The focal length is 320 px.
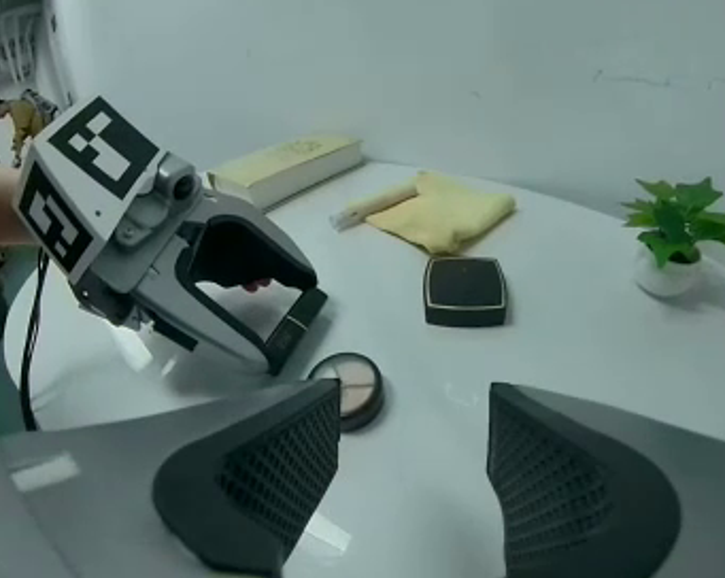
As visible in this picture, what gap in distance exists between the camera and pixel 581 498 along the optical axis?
0.180 ft

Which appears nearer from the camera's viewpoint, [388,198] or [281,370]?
[281,370]

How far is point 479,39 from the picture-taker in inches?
12.35

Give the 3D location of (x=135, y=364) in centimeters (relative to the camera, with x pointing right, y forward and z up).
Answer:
(-20.3, 26.8, -7.2)

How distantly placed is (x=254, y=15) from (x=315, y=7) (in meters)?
0.183

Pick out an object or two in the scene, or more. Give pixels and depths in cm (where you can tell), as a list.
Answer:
- round eyeshadow compact (345, 387)
- black cosmetic tube (296, 324): 23.9 cm
- square black compact (464, 292): 24.8 cm

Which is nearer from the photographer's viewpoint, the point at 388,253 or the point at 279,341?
the point at 279,341

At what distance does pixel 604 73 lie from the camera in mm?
249

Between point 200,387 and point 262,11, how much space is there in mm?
653

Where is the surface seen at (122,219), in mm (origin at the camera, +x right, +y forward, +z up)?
(-147, 174, 36)

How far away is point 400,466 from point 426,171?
0.433 m

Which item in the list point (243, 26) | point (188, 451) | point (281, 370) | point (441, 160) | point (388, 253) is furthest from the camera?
point (243, 26)

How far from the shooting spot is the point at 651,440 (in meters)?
0.049

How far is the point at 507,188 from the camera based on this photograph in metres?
0.404

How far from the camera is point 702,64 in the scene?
0.171 metres

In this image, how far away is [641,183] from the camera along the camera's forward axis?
204 millimetres

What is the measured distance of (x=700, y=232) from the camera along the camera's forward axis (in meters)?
0.163

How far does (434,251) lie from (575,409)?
0.243 meters
